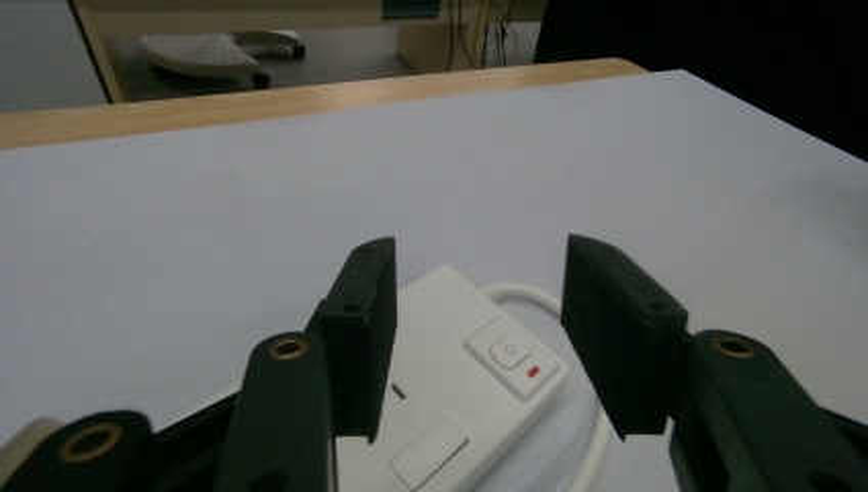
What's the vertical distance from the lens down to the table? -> 0.19 m
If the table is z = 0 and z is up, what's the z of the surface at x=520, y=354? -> 0.03 m
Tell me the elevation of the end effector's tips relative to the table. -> 0.11 m
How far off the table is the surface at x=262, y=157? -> 0.00 m
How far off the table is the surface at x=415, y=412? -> 0.02 m
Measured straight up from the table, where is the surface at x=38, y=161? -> 0.00 m
